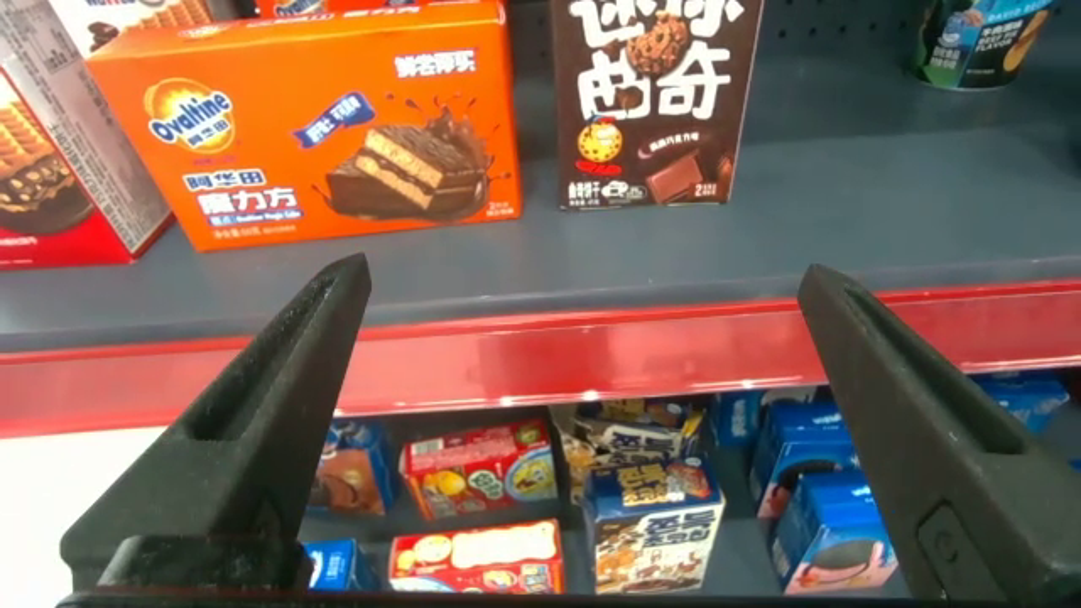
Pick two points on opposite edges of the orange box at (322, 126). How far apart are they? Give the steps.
Actual span ≈ 16.8 cm
Endpoints: (133, 144), (512, 108)
Apparent span = √((512 - 133)² + (144 - 108)²) = 381 px
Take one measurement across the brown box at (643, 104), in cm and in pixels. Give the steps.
Actual span ≈ 8.3 cm
Endpoints: (558, 104), (744, 104)
Apparent span = 744 - 558 = 186 px
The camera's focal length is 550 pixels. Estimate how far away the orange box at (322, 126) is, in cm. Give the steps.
Distance = focal length · actual span / apparent span = 550 · 16.8 / 381 = 24.3 cm
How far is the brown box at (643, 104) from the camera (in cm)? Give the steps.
Distance = focal length · actual span / apparent span = 550 · 8.3 / 186 = 24.5 cm
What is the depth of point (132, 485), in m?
0.070
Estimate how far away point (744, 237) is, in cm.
25.7
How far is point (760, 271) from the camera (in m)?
0.240
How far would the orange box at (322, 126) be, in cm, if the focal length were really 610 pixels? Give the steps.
Distance = focal length · actual span / apparent span = 610 · 16.8 / 381 = 26.9 cm
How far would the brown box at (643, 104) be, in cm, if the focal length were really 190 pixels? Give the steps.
Distance = focal length · actual span / apparent span = 190 · 8.3 / 186 = 8.5 cm
